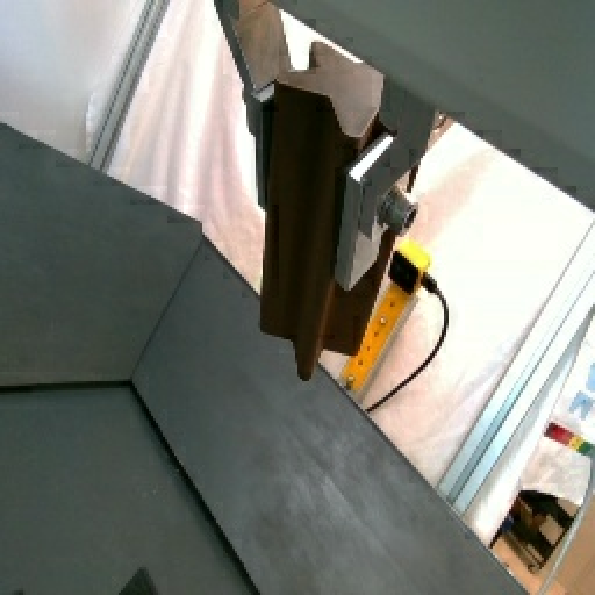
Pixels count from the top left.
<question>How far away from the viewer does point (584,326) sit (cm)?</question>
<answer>44.9 centimeters</answer>
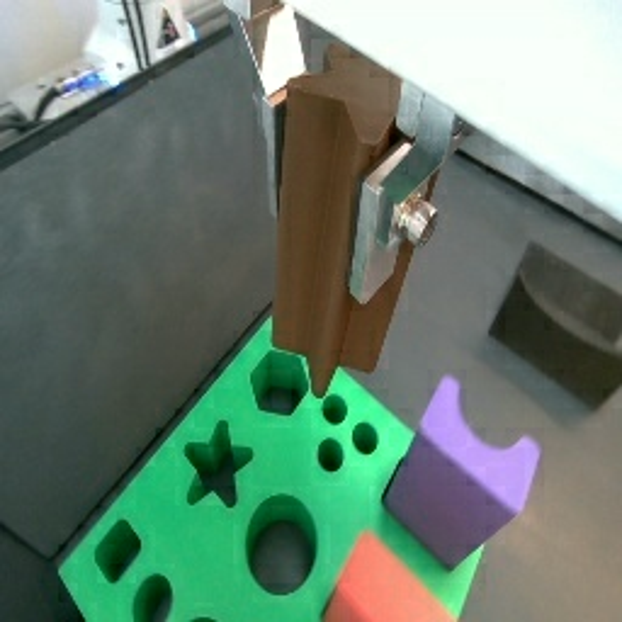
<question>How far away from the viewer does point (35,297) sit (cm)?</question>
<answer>30.2 centimeters</answer>
